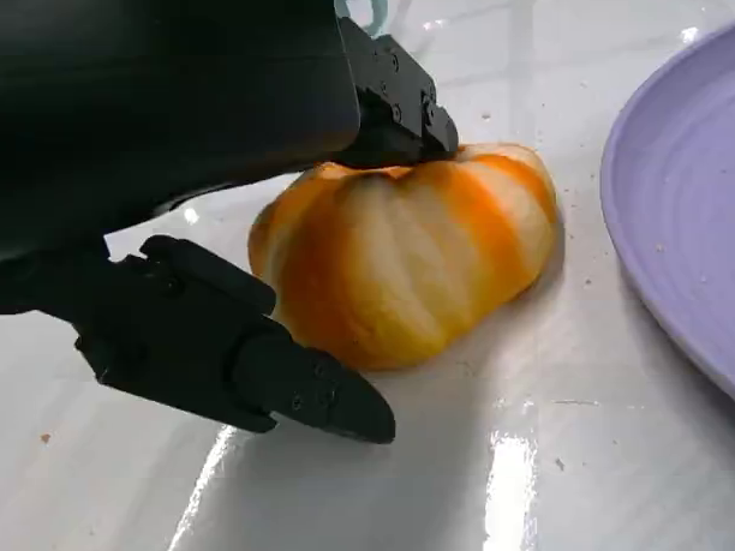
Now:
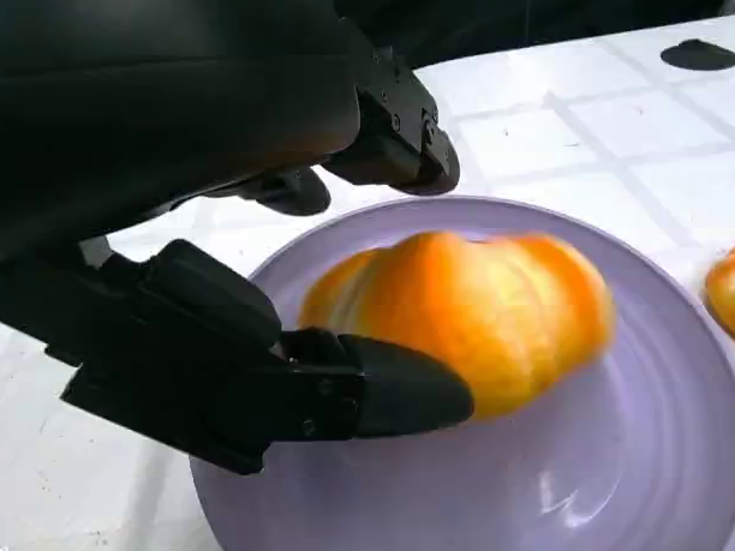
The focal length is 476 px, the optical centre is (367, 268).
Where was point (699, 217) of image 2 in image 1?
out of view
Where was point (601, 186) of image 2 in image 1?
out of view
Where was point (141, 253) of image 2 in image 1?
[454, 108]
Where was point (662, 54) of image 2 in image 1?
out of view
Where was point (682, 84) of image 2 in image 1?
out of view
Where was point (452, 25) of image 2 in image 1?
out of view
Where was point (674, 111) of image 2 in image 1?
out of view
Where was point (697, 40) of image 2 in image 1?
out of view
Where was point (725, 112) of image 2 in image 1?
out of view
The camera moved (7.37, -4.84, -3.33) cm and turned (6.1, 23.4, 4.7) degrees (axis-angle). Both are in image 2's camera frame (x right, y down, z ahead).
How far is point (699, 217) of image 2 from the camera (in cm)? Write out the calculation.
Same point in image 1: out of view, so can't triangulate
Depth ≈ 25.9 cm
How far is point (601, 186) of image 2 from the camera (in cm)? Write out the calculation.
Same point in image 1: out of view, so can't triangulate
Depth ≈ 28.8 cm
